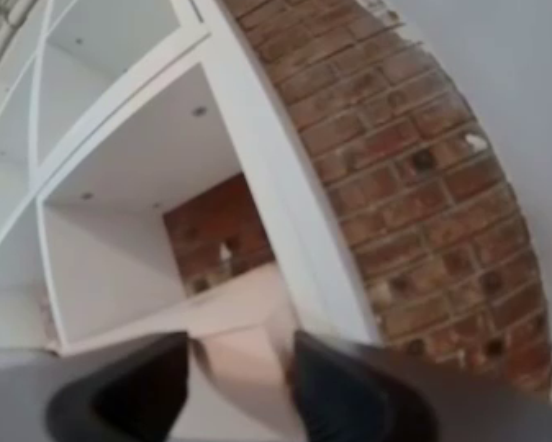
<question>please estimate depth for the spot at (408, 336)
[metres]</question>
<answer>0.387 m</answer>
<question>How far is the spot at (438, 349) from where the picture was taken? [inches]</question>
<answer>14.6 in</answer>
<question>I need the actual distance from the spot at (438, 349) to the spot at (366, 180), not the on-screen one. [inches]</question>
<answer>12.5 in</answer>
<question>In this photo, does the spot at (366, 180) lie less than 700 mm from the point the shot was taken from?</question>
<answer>yes</answer>
